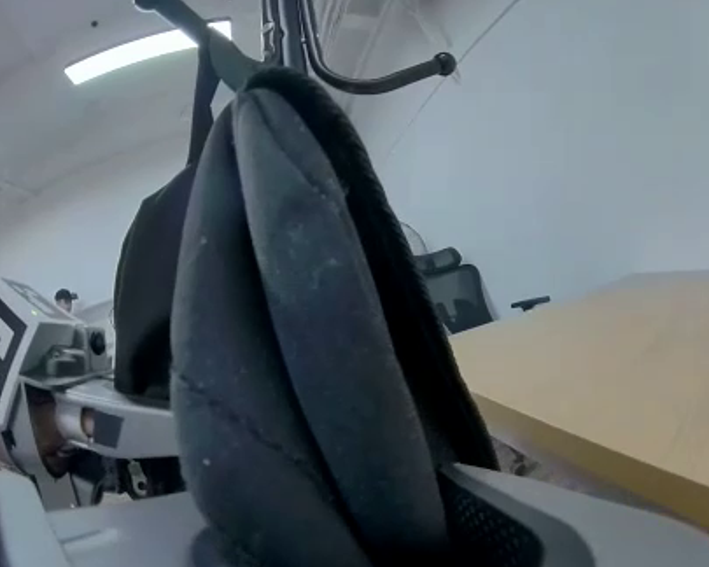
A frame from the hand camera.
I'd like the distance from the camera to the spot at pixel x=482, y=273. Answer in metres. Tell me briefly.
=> It's 1.51 metres away.
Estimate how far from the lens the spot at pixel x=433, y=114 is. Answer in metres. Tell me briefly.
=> It's about 1.68 metres away.
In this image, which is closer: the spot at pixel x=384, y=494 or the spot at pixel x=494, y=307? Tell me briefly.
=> I'd say the spot at pixel x=384, y=494.
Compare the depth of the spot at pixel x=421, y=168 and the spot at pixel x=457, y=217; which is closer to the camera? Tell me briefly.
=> That's the spot at pixel x=457, y=217.
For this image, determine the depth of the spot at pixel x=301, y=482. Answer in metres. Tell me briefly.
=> Estimated at 0.06 metres.
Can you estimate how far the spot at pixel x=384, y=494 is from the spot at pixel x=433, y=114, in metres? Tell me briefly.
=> My estimate is 2.10 metres.
